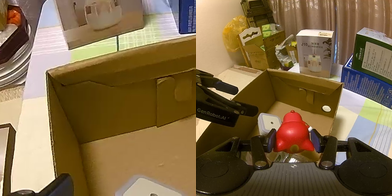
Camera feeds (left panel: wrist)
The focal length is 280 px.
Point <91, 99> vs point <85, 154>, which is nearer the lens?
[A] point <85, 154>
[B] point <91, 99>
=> [B] point <91, 99>
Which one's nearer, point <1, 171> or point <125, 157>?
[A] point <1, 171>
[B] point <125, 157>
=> [B] point <125, 157>
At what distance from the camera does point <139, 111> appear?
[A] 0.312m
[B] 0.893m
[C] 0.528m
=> [A] 0.312m
